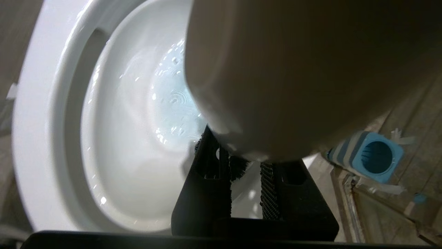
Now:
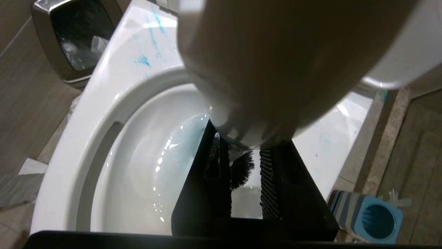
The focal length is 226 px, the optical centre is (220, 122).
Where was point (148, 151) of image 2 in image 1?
[141, 73]
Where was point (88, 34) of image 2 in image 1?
out of view
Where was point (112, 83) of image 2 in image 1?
out of view
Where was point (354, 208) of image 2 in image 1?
[355, 145]
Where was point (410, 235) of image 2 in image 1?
[401, 173]
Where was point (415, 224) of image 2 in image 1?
[408, 163]
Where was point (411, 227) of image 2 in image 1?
[405, 165]
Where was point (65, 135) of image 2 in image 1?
[36, 41]
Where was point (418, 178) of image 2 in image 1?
[422, 120]
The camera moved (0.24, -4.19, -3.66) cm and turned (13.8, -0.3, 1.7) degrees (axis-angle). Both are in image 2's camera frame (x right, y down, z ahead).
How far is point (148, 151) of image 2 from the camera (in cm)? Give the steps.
Same point in image 1: (141, 73)
Lens distortion: small
With the camera's turn undone = (141, 73) rotated by (-13.8, 0.3, -1.7) degrees = (143, 130)
Disparity in y = 130 - 151 = -21 px
Pixels from centre = 130 - 122 = 8 px
Depth = (focal length · move down - pixels from centre · move ahead) / disparity = (226 · (-4.19) - 8 · (-3.66)) / (-21) = (-946.94 - (-29.28)) / (-21) = -917.66 / (-21) = 43.7 cm
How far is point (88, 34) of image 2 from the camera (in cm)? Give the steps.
Same point in image 1: out of view, so can't triangulate
Estimated depth ≈ 60.1 cm
